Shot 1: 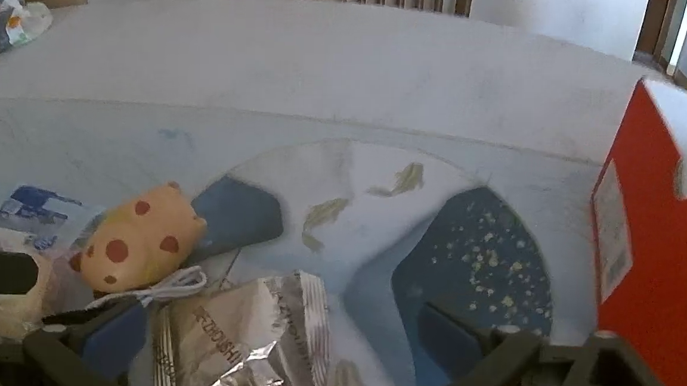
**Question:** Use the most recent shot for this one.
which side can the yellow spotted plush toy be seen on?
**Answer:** left

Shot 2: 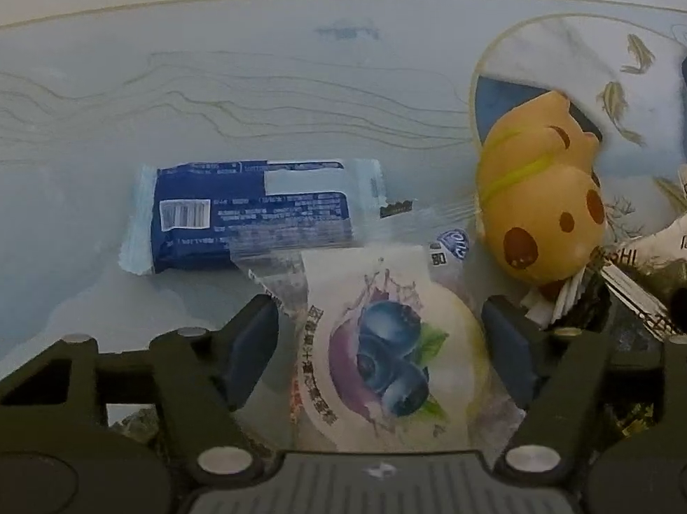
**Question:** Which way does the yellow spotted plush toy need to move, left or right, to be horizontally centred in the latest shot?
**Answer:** left

